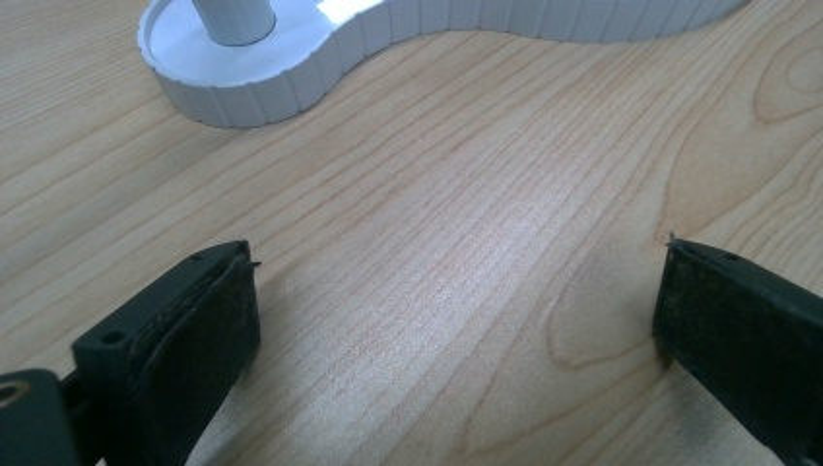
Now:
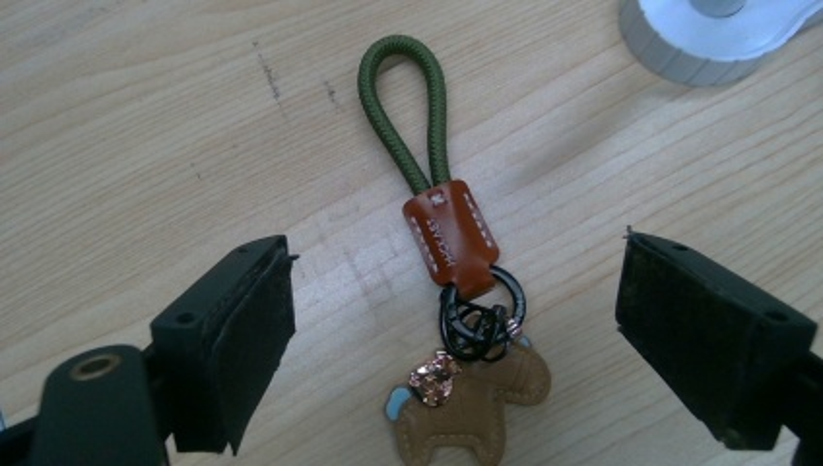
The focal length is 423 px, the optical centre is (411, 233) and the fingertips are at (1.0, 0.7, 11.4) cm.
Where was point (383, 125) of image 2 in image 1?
out of view
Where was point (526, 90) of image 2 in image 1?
[19, 169]
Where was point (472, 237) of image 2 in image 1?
out of view
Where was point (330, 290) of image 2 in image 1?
out of view
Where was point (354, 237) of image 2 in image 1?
out of view
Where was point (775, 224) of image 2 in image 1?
[349, 283]
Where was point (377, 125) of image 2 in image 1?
out of view
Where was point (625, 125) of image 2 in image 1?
[151, 189]
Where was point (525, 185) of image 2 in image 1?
out of view
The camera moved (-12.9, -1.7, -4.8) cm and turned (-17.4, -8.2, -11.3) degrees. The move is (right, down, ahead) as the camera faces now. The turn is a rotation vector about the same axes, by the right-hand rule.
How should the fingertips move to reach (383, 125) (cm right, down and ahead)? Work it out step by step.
Same point in image 1: out of view, so can't triangulate
Estimated depth ~ 15.9 cm
Right of the camera = (x - centre x) * depth / focal length = (383 - 411) * 15.9 / 423 = -1.1 cm
Down from the camera = (y - centre y) * depth / focal length = (125 - 233) * 15.9 / 423 = -4.1 cm
From the fingertips = (right, down, depth) - fingertips = (-1.1, -4.1, 15.9) - (1.0, 0.7, 11.4) = (-2.1, -4.8, 4.5) cm
Would closing now pinch that exact spot? no
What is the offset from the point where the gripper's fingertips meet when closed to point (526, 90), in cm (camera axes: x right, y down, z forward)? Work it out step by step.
Same point in image 1: (19, 169)
Lens distortion: small
Corrected for the turn = (19, 169) rotated by (17.4, 8.2, 11.3) degrees = (113, -30)
Shift in x = 113 - 526 = -413 px
Pixels from centre = 113 - 411 = -298 px
Depth = (focal length * move right - pixels from centre * move ahead) / shift = (423 * (-12.9) - (-298) * (-4.8)) / (-413) = (-5456.7 - 1430.4) / (-413) = -6887.1 / (-413) = 16.7 cm
Right of the camera = (x - centre x) * depth / focal length = (526 - 411) * 16.7 / 423 = 4.5 cm
Down from the camera = (y - centre y) * depth / focal length = (90 - 233) * 16.7 / 423 = -5.6 cm
From the fingertips = (right, down, depth) - fingertips = (4.5, -5.6, 16.7) - (1.0, 0.7, 11.4) = (3.5, -6.3, 5.3) cm
Would closing now pinch that exact spot? no
